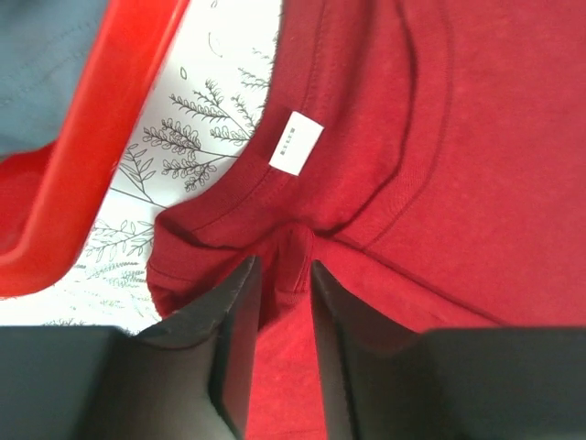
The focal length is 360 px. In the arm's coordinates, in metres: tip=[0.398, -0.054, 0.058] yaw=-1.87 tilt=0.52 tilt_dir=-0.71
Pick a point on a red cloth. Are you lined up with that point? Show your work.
Red cloth: pixel (438, 192)
Where the gripper would land: (266, 229)
Gap right in the picture ≈ 0.095 m
Gap up in the picture ≈ 0.014 m
Picture right, in the arm's axes = (cos(yaw), sin(yaw)) = (cos(-1.87), sin(-1.87)) = (-0.295, -0.956)
Picture up, in the arm's axes = (-sin(yaw), cos(yaw)) = (0.956, -0.295)
Move = gap right × picture right + gap up × picture up = 0.095 × (-0.295, -0.956) + 0.014 × (0.956, -0.295) = (-0.015, -0.095) m
New position = tip + move = (0.398, -0.054) + (-0.015, -0.095) = (0.383, -0.149) m
Distance to move = √((-0.015)² + (-0.095)²) = 0.096 m
Lined up (within 0.02 m)? 0.096 ≥ 0.02, so no
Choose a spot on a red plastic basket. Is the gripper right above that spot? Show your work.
Red plastic basket: pixel (53, 187)
Where the gripper would land: (266, 229)
Gap right in the picture ≈ -0.064 m
Gap up in the picture ≈ 0.049 m
Picture right, in the arm's axes = (cos(yaw), sin(yaw)) = (cos(-1.87), sin(-1.87)) = (-0.295, -0.956)
Picture up, in the arm's axes = (-sin(yaw), cos(yaw)) = (0.956, -0.295)
Move = gap right × picture right + gap up × picture up = -0.064 × (-0.295, -0.956) + 0.049 × (0.956, -0.295) = (0.066, 0.047) m
New position = tip + move = (0.398, -0.054) + (0.066, 0.047) = (0.464, -0.007) m
Distance to move = √(0.066² + 0.047²) = 0.081 m
Lined up (within 0.02 m)? 0.081 ≥ 0.02, so no
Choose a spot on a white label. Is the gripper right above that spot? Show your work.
White label: pixel (302, 132)
Where the gripper would land: (266, 229)
Gap right in the picture ≈ 0.016 m
Gap up in the picture ≈ 0.049 m
Picture right, in the arm's axes = (cos(yaw), sin(yaw)) = (cos(-1.87), sin(-1.87)) = (-0.295, -0.956)
Picture up, in the arm's axes = (-sin(yaw), cos(yaw)) = (0.956, -0.295)
Move = gap right × picture right + gap up × picture up = 0.016 × (-0.295, -0.956) + 0.049 × (0.956, -0.295) = (0.042, -0.030) m
New position = tip + move = (0.398, -0.054) + (0.042, -0.030) = (0.440, -0.084) m
Distance to move = √(0.042² + (-0.030)²) = 0.052 m
Lined up (within 0.02 m)? 0.052 ≥ 0.02, so no
